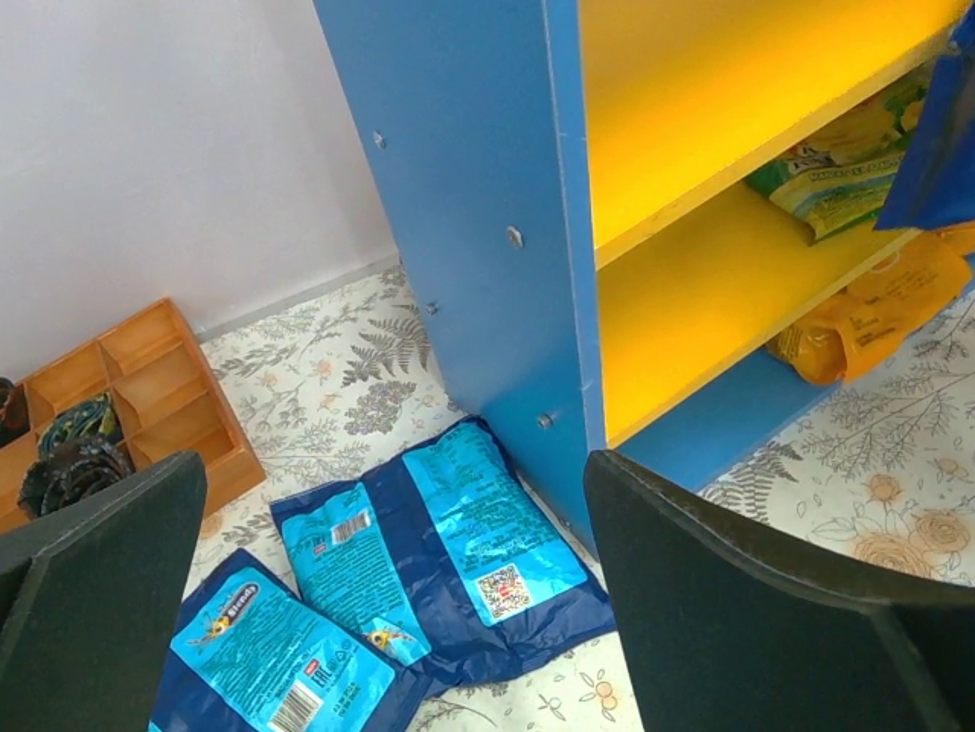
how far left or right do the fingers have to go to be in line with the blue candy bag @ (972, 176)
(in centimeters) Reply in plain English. For the fingers to line up with the blue candy bag @ (972, 176), the hand should shift 20.1 centimeters right.
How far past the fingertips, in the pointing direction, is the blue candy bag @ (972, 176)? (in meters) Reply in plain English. The along-axis distance from the fingertips to the blue candy bag @ (972, 176) works out to 0.119 meters.
